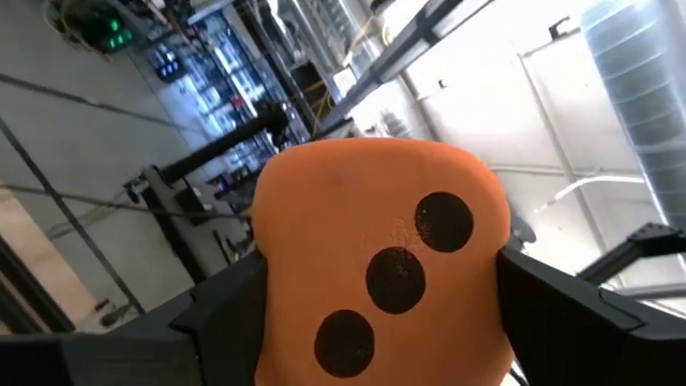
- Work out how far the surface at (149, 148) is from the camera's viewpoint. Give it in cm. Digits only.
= 371.2
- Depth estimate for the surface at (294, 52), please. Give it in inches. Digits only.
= 203.3
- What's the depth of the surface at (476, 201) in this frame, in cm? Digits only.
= 9.8
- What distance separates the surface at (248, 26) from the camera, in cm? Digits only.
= 506.4
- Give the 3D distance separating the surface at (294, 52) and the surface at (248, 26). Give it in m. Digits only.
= 0.753
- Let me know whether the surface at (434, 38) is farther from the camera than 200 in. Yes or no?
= No.
